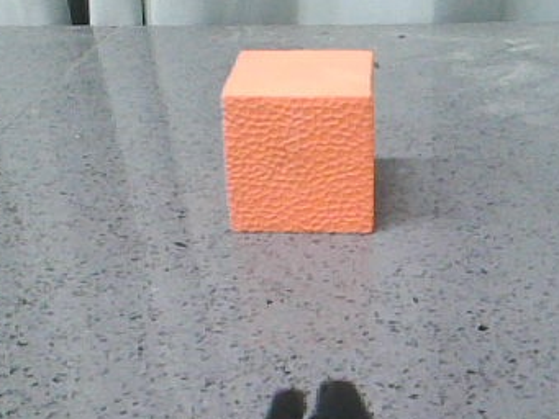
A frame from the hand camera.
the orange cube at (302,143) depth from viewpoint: 32 centimetres
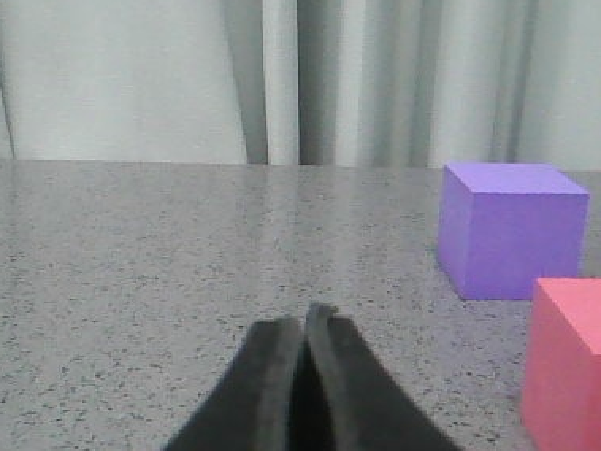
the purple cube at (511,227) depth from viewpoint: 40 centimetres
